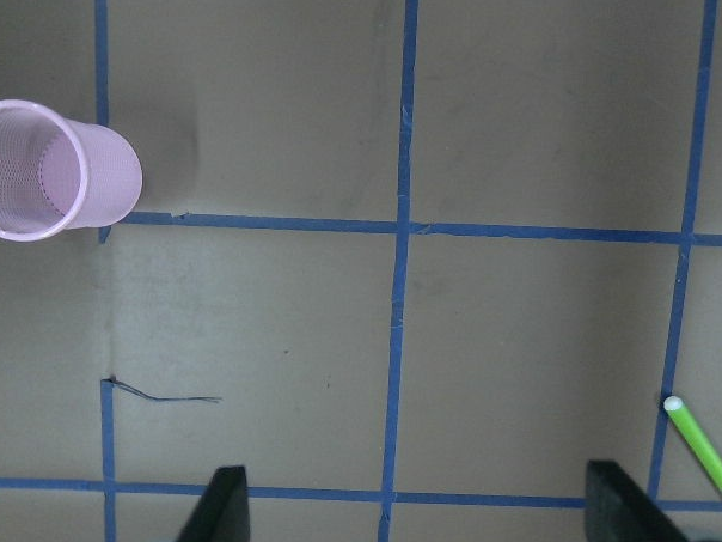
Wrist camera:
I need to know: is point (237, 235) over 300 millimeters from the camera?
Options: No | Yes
Yes
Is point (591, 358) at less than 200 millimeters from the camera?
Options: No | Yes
No
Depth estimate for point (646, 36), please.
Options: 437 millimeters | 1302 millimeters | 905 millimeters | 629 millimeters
437 millimeters
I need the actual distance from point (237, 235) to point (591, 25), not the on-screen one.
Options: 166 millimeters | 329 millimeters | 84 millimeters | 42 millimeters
329 millimeters
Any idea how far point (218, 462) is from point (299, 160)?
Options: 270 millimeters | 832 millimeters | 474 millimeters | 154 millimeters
270 millimeters
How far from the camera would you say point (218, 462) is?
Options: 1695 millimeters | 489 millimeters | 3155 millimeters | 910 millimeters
489 millimeters
